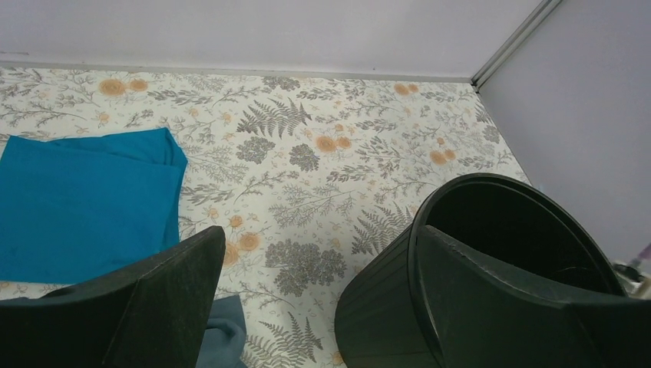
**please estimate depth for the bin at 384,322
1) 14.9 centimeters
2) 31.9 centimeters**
2)

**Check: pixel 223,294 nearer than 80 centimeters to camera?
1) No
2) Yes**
2)

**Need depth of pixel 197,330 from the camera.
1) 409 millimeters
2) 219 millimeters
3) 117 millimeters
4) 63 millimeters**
3)

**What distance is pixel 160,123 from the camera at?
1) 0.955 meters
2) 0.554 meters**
2)

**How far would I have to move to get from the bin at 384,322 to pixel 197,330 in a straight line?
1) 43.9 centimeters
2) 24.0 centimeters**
2)

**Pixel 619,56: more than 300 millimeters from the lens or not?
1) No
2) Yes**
2)

